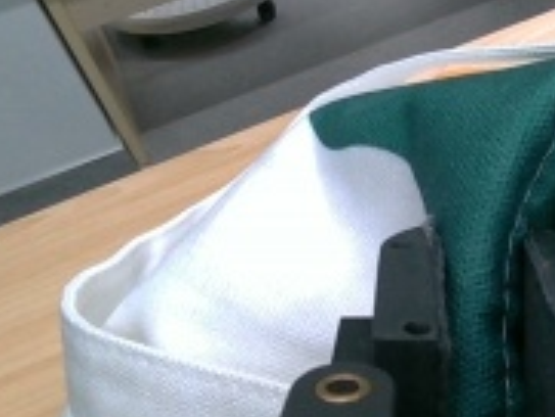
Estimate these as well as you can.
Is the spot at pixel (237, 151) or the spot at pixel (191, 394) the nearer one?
the spot at pixel (191, 394)
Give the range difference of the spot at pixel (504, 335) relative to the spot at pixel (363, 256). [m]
roughly -0.063m
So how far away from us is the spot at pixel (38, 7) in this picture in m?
roughly 1.320m
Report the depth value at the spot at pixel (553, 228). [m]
roughly 0.108m
